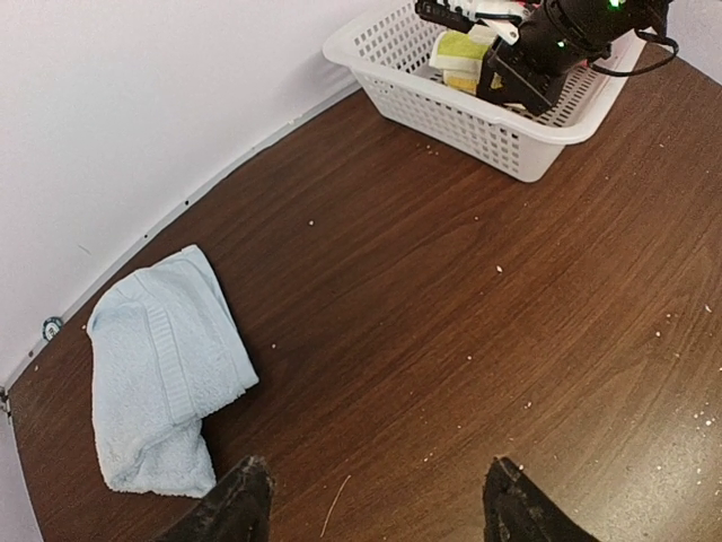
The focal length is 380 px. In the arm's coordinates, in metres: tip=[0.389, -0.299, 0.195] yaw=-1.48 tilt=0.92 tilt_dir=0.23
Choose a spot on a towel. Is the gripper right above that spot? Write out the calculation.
Towel: pixel (172, 361)
Where the gripper would land: (420, 470)
Offset right in the image: about -0.201 m
Offset up in the image: about 0.077 m
Image right, in the arm's axes = (cos(yaw), sin(yaw)) = (cos(-1.48), sin(-1.48)) = (0.091, -0.996)
Image up, in the arm's axes = (-sin(yaw), cos(yaw)) = (0.996, 0.091)
Move = offset right * image right + offset up * image up = -0.201 * (0.091, -0.996) + 0.077 * (0.996, 0.091) = (0.058, 0.207) m
Goal = tip + move = (0.389, -0.299) + (0.058, 0.207) = (0.447, -0.092) m
Distance to move = sqrt(0.058^2 + 0.207^2) = 0.215 m
Lined up (within 0.02 m)? 0.215 >= 0.02, so no
